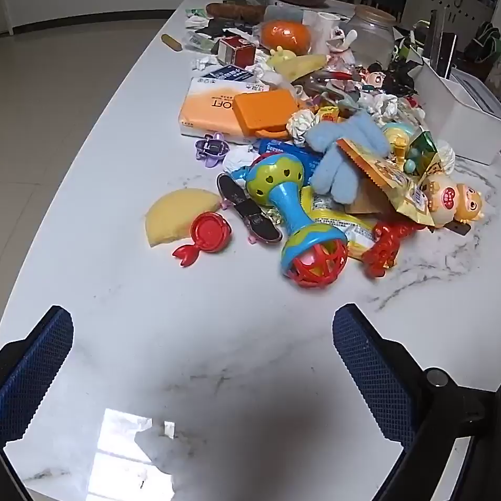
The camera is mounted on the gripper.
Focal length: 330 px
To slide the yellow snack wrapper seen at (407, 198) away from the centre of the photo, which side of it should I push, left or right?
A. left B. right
A. left
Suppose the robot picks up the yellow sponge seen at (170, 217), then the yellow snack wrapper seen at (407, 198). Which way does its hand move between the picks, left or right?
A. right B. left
A. right
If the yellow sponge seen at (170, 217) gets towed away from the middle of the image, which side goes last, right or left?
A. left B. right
B. right
